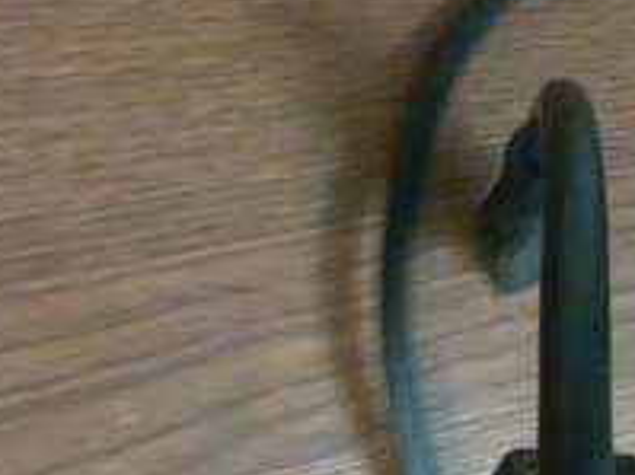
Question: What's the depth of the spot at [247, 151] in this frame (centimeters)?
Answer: 18.2 cm

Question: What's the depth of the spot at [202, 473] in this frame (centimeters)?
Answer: 18.0 cm

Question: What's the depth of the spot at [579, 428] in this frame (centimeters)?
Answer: 8.2 cm

